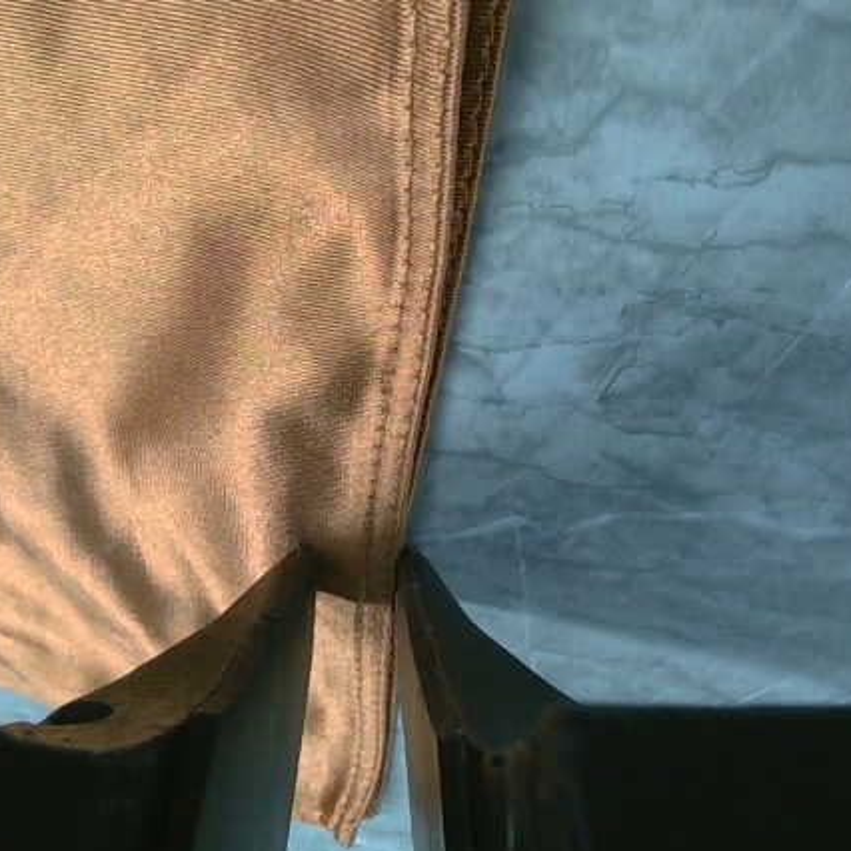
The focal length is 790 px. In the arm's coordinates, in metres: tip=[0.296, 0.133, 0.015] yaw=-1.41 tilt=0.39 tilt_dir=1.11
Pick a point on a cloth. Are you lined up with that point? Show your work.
Cloth: at (92, 278)
Spot straight below the gripper: (354, 568)
Gap right in the picture: about -0.045 m
Gap up in the picture: about 0.053 m
Picture right, in the arm's axes = (cos(yaw), sin(yaw)) = (cos(-1.41), sin(-1.41)) = (0.160, -0.987)
Picture up, in the arm's axes = (-sin(yaw), cos(yaw)) = (0.987, 0.160)
Move = gap right * picture right + gap up * picture up = -0.045 * (0.160, -0.987) + 0.053 * (0.987, 0.160) = (0.045, 0.053) m
New position = tip + move = (0.296, 0.133) + (0.045, 0.053) = (0.341, 0.186) m
Distance to move = sqrt(0.045^2 + 0.053^2) = 0.070 m
Lined up (within 0.02 m)? 0.070 >= 0.02, so no
